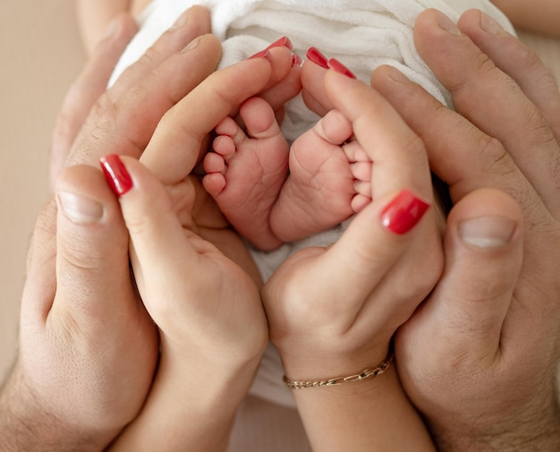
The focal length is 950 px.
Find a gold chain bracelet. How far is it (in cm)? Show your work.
Position in the image: (341, 379)
Endpoints: (289, 388), (390, 365)
Apparent size = sqrt((390 - 289)^2 + (388 - 365)^2) = 104 px
Actual size ≈ 5.2 cm
Depth = focal length * actual size / apparent size = 950 * 5.2 / 104 = 47.5 cm
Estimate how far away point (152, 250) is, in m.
0.411
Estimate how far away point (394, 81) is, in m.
0.472
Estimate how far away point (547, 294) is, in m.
0.476
